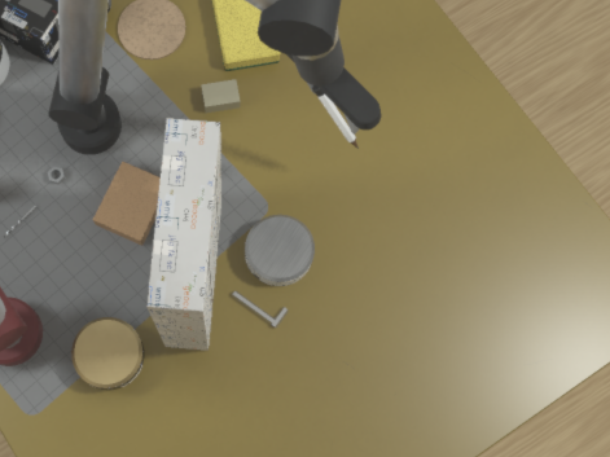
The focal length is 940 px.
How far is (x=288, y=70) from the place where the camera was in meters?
1.249

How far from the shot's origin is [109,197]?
3.801 ft

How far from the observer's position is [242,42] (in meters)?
1.224

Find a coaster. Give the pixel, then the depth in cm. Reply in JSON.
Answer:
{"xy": [152, 27], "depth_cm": 124.5}

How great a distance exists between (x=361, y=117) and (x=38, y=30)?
0.498 metres

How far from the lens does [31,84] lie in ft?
3.988

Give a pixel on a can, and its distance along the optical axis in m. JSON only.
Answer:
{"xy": [108, 354], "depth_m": 1.101}

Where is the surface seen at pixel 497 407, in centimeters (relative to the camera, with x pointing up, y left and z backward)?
(-21.5, -23.0, -115.9)

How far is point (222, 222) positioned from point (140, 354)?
20.0cm

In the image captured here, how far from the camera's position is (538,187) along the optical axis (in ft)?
4.052

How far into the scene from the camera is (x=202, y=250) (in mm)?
885

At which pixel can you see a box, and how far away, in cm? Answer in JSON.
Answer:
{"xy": [187, 233], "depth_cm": 88.8}

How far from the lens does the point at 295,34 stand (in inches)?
28.95

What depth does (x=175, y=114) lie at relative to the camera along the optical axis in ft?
4.006

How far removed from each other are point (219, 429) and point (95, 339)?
184mm

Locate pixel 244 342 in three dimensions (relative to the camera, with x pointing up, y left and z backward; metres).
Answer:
(-0.140, 0.074, -1.153)
